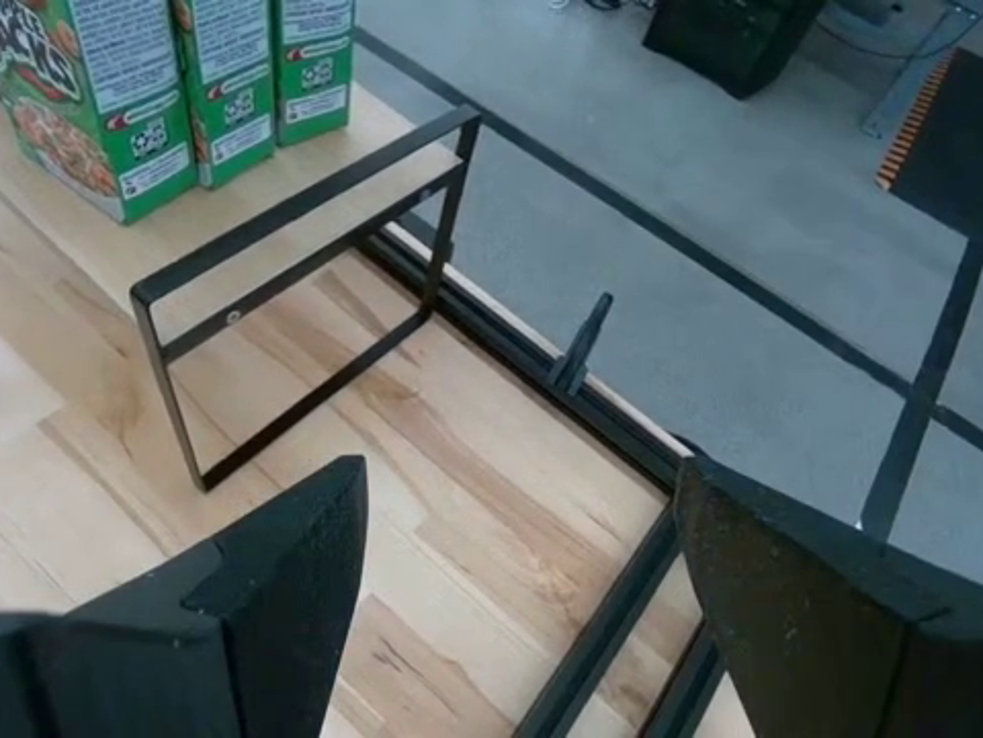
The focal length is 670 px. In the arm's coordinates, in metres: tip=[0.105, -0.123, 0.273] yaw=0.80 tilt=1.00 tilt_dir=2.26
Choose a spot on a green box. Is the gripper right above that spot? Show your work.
Green box: pixel (308, 101)
Spot straight below the gripper: (389, 733)
Error right in the picture: about -0.075 m
Error up in the picture: about 0.261 m
Picture right, in the arm's axes = (cos(yaw), sin(yaw)) = (cos(0.80), sin(0.80)) = (0.697, 0.717)
Picture up, in the arm's axes = (-sin(yaw), cos(yaw)) = (-0.717, 0.697)
Move = error right * picture right + error up * picture up = -0.075 * (0.697, 0.717) + 0.261 * (-0.717, 0.697) = (-0.239, 0.128) m
New position = tip + move = (0.105, -0.123) + (-0.239, 0.128) = (-0.134, 0.005) m
Distance to move = sqrt((-0.239)^2 + 0.128^2) = 0.271 m
Lined up (within 0.02 m)? 0.271 >= 0.02, so no
